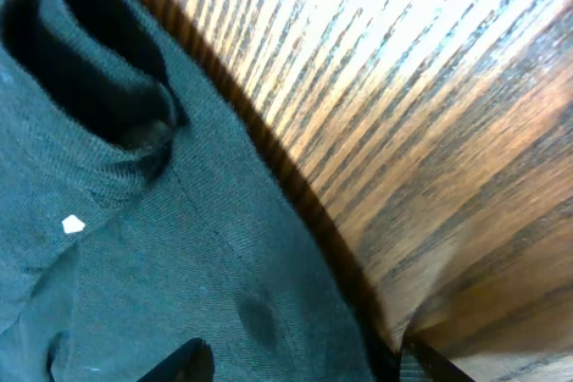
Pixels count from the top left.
Query: Is the gripper going to be short of the fabric seen at (81, 126) even after moving 2 centimetres in the direction it points?
Result: No.
Query: To grab the fabric seen at (81, 126), do I steer left or right?
Result: Left.
Query: As the gripper's camera sees it, which way, up or down, to aim at the fabric seen at (81, 126)?
Result: Up.
